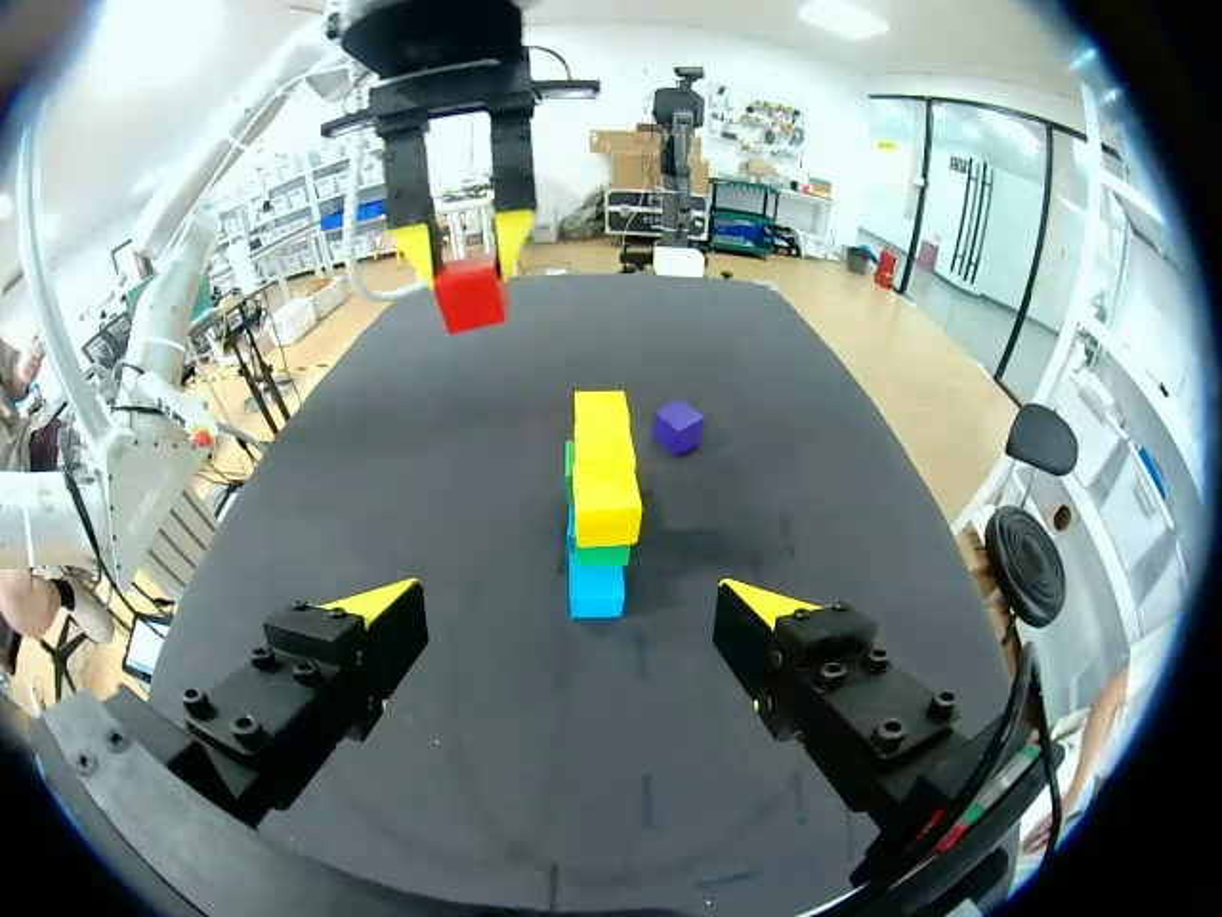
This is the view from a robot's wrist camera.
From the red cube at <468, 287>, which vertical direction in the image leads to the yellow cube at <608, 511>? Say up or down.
Down.
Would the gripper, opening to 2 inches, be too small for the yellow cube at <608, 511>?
No.
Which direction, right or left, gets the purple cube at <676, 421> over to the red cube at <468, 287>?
Left.
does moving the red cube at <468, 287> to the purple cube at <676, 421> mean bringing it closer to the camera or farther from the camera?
Farther.
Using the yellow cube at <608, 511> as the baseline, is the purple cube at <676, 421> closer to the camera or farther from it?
Farther.
